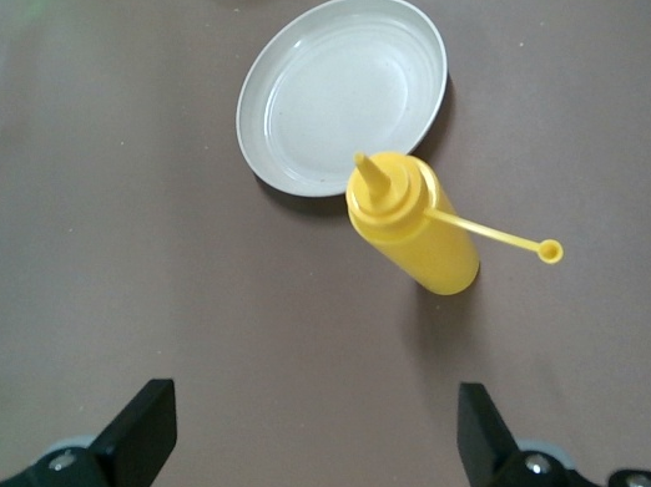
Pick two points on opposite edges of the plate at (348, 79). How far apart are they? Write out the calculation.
Physical size ≈ 19.9 cm
Edge pixels: (242, 151), (438, 33)
Apparent size = √((438 - 242)² + (151 - 33)²) = 229 px
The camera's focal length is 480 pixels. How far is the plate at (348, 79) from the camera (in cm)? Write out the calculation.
Distance = focal length × physical size / apparent size = 480 × 19.9 / 229 = 41.7 cm
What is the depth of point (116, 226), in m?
0.501
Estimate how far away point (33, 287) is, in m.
0.520
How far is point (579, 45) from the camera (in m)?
0.372
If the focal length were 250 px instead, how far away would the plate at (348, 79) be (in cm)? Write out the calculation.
Distance = focal length × physical size / apparent size = 250 × 19.9 / 229 = 21.7 cm
